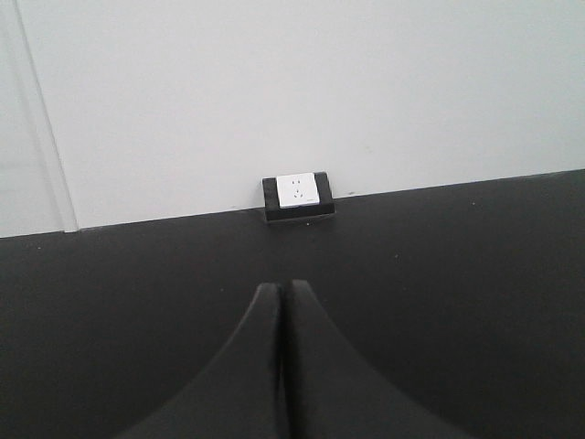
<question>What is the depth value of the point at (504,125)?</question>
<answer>Around 100.6 centimeters.</answer>
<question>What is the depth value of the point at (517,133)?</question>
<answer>Around 101.7 centimeters.</answer>
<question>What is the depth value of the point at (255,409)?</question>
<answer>Around 6.4 centimeters.</answer>
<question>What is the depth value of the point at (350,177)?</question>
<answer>Around 101.8 centimeters.</answer>
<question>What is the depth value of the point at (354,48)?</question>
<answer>Around 91.4 centimeters.</answer>
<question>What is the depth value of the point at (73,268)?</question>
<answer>Around 80.1 centimeters.</answer>
